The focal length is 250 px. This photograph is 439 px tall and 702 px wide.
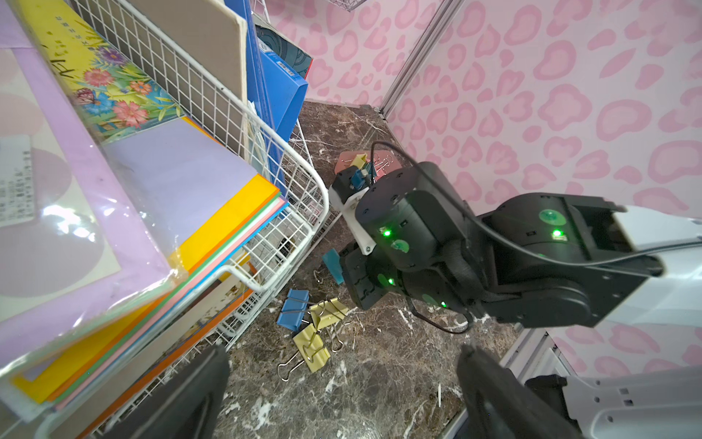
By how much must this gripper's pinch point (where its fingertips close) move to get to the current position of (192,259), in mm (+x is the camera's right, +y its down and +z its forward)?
(-87, -28, 48)

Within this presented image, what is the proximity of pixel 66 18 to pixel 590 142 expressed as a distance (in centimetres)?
79.3

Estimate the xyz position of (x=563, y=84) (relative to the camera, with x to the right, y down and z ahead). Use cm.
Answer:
(47.1, -26.8, 52.1)

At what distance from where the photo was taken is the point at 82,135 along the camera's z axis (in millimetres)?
136

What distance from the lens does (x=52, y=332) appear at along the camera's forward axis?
9.6 cm

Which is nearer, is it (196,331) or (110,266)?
(110,266)

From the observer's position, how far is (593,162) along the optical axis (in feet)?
1.670

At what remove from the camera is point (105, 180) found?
0.423 feet

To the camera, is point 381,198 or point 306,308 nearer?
point 381,198

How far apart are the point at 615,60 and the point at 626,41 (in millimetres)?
28

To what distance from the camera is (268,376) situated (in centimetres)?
30.9

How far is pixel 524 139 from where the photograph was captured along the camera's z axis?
1.945 feet

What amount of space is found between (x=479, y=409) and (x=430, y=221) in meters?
0.102

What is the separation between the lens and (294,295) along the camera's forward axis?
0.367m

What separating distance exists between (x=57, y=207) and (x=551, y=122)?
2.520ft

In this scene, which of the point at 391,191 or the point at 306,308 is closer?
the point at 391,191

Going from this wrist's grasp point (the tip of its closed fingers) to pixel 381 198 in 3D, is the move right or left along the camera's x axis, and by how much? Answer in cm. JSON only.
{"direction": "right", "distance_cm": 3.0}

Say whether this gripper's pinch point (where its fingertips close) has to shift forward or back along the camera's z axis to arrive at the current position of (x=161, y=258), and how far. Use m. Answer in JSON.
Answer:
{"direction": "forward", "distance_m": 0.028}

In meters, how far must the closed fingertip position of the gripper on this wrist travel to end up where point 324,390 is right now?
0.287

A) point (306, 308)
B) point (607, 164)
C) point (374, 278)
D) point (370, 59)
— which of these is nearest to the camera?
point (374, 278)

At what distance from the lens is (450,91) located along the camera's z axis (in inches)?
27.79

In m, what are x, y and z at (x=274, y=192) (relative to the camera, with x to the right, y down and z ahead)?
(-0.053, -0.019, 0.190)

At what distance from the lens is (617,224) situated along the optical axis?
0.541ft

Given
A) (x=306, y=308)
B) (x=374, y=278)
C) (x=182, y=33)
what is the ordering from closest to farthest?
(x=182, y=33), (x=374, y=278), (x=306, y=308)

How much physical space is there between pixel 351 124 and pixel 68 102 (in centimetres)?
62.1

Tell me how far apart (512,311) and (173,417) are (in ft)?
0.630

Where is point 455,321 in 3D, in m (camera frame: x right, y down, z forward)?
(0.227, 0.194, 0.496)
